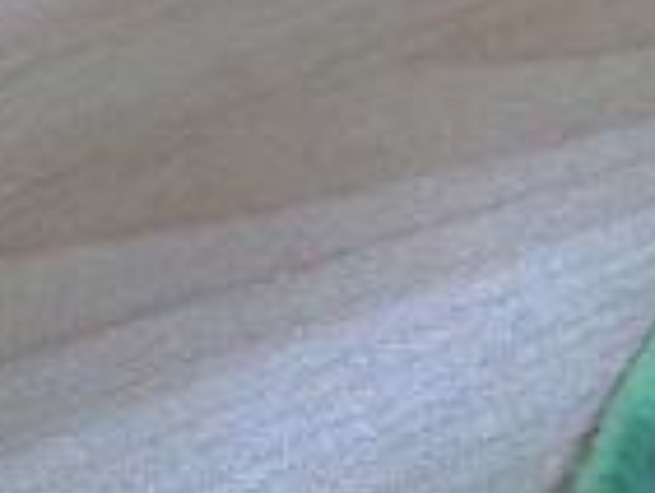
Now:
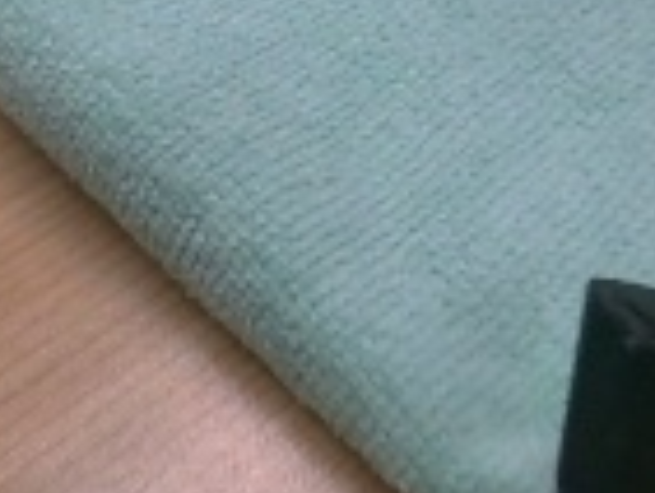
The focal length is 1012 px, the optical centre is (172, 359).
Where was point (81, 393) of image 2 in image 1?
out of view
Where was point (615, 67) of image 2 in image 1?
out of view
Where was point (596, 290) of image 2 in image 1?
on the gripper
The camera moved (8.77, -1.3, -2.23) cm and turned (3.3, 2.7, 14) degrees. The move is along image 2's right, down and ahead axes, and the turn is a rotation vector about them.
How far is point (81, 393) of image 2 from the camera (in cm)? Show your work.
Match in image 1: out of view, so can't triangulate
Estimated depth ≈ 13.3 cm
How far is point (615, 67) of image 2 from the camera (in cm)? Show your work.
Match in image 1: out of view, so can't triangulate
Estimated depth ≈ 14.2 cm
